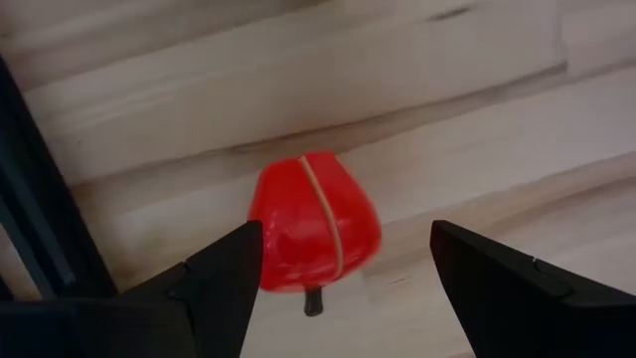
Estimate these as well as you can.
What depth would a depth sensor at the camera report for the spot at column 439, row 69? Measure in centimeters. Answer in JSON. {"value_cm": 15.6}
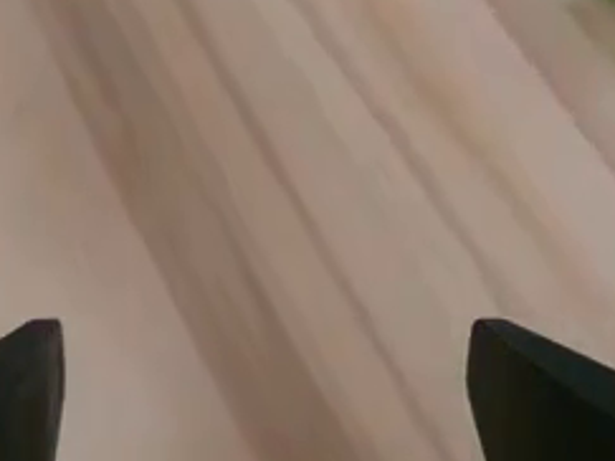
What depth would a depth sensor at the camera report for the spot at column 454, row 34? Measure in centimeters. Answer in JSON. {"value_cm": 29.0}
